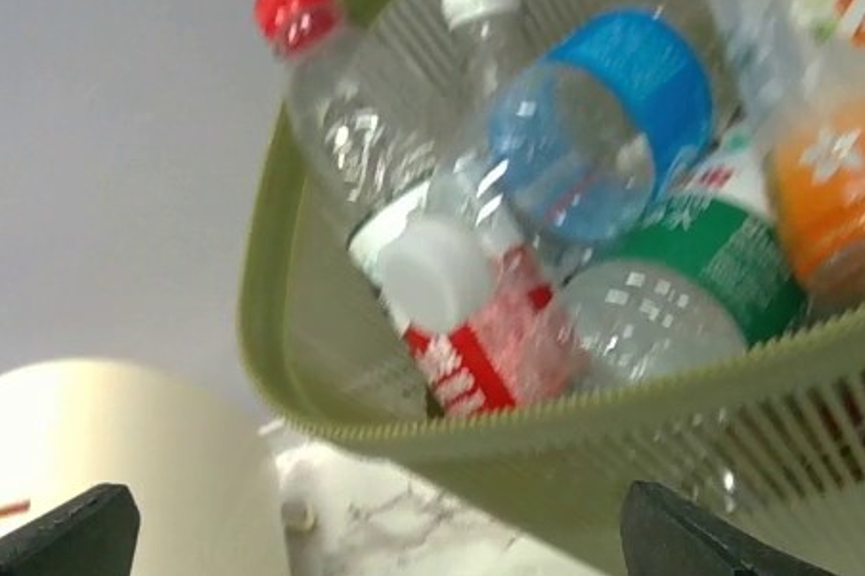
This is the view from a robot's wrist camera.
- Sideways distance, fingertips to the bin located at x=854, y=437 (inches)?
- Right: 4.8 in.
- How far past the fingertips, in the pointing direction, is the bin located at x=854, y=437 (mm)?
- 46 mm.
